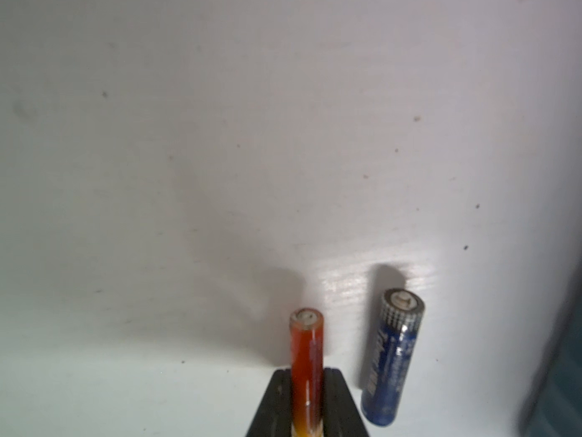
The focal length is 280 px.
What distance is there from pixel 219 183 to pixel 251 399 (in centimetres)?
7.9

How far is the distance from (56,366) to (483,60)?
0.15 meters

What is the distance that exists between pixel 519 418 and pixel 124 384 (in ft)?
0.56

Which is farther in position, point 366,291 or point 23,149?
point 366,291

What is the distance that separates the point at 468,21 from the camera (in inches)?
2.54

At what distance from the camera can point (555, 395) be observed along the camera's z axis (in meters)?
0.10

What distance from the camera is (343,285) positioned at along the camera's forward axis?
3.59 inches

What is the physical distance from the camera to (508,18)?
0.212 feet

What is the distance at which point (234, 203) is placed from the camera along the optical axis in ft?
0.26

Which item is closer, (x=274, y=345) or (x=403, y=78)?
(x=403, y=78)

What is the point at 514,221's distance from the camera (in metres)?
0.08

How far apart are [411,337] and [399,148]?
2.11 inches

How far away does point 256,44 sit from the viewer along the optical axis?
2.57 inches

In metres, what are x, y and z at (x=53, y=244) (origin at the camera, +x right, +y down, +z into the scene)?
(-0.063, 0.006, 0.080)

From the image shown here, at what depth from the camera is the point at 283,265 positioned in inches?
3.42

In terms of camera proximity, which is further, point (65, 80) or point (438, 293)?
point (438, 293)

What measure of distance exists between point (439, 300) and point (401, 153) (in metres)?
0.05

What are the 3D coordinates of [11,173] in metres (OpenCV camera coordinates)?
(-0.067, -0.010, 0.073)

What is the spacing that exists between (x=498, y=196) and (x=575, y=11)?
4.5 cm

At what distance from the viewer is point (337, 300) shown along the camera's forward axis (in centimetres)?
9.3

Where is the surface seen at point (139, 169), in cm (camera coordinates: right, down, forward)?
(-3.8, -1.1, 7.4)
